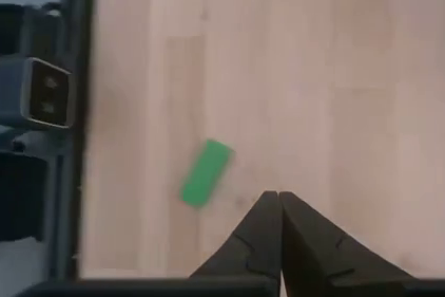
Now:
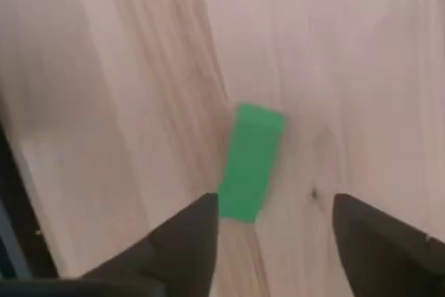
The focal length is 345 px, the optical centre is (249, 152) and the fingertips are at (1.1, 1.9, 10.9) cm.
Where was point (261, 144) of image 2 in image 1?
[215, 162]
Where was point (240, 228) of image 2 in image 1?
[191, 212]
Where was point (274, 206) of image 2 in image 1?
[213, 205]
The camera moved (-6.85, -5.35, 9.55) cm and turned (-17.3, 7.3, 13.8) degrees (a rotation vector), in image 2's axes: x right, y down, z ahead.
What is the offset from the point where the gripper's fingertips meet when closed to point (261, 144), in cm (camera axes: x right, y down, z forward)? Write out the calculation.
Same point in image 1: (215, 162)
Lens distortion: small
Corrected for the turn = (215, 162) rotated by (17.3, -7.3, -13.8) degrees = (159, 69)
Shift in x = 159 − 261 = -102 px
Pixels from centre = 159 − 249 = -90 px
Depth = (focal length × move right − pixels from centre × move ahead) ÷ shift = (345 × (-6.85) − (-90) × 9.55) ÷ (-102) = (-2363.25 − (-859.5)) ÷ (-102) = -1503.75 ÷ (-102) = 14.7 cm
Right of the camera = (x − centre x) × depth ÷ focal length = (261 − 249) × 14.7 ÷ 345 = 0.5 cm
Down from the camera = (y − centre y) × depth ÷ focal length = (144 − 152) × 14.7 ÷ 345 = -0.3 cm
From the fingertips = (right, down, depth) − fingertips = (0.5, -0.3, 14.7) − (1.1, 1.9, 10.9) = (-0.6, -2.2, 3.8) cm
Between the fingers? no
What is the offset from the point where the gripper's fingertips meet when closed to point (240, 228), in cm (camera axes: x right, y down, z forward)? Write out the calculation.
Same point in image 1: (191, 212)
Lens distortion: small
Corrected for the turn = (191, 212) rotated by (17.3, -7.3, -13.8) degrees = (150, 126)
Shift in y = 126 − 228 = -102 px
Pixels from centre = 126 − 152 = -26 px
Depth = (focal length × move down − pixels from centre × move ahead) ÷ shift = (345 × (-5.35) − (-26) × 9.55) ÷ (-102) = (-1845.75 − (-248.3)) ÷ (-102) = -1597.45 ÷ (-102) = 15.7 cm
Right of the camera = (x − centre x) × depth ÷ focal length = (240 − 249) × 15.7 ÷ 345 = -0.4 cm
Down from the camera = (y − centre y) × depth ÷ focal length = (228 − 152) × 15.7 ÷ 345 = 3.5 cm
From the fingertips = (right, down, depth) − fingertips = (-0.4, 3.5, 15.7) − (1.1, 1.9, 10.9) = (-1.5, 1.6, 4.8) cm
Between the fingers? no
